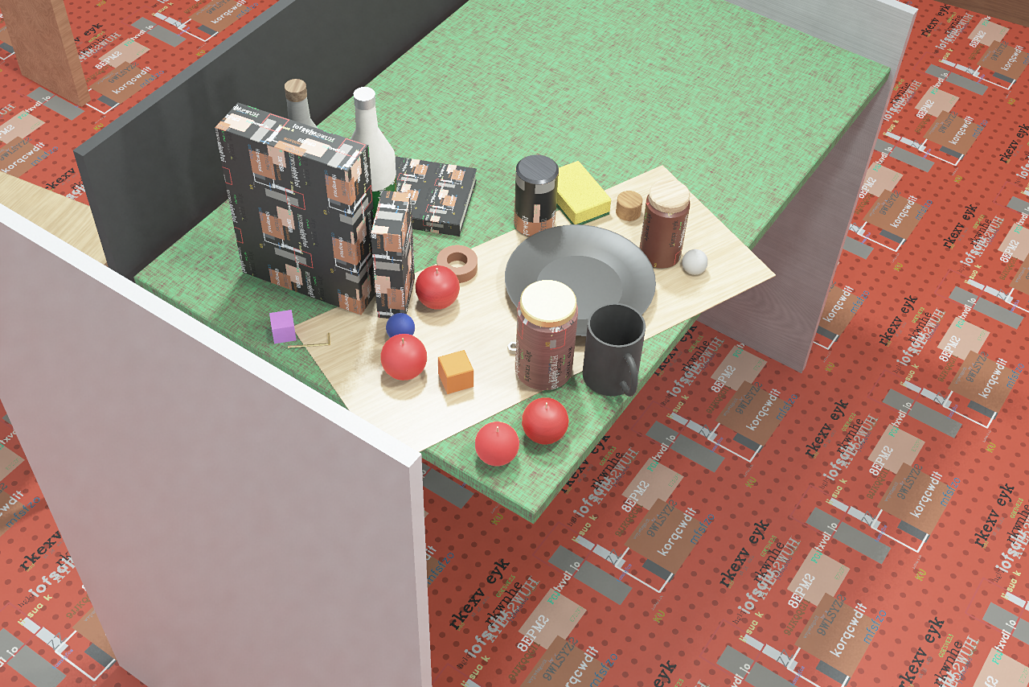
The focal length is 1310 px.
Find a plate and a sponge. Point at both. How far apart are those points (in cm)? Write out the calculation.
Plate: at (584, 268), depth ≈ 203.2 cm
Sponge: at (580, 195), depth ≈ 209.3 cm
Gap across the image ≈ 11.9 cm
Depth gap = 209.3 − 203.2 = 6.1 cm
Straight-line distance = √(gap across the image² + depth gap²) = √(11.9² + 6.1²) = 13.4 cm
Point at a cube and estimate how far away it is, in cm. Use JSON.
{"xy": [282, 327], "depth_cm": 190.3}
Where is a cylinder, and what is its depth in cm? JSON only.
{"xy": [629, 205], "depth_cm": 208.7}
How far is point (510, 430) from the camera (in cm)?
177.1
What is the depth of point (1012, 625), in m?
2.648
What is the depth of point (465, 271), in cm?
200.0
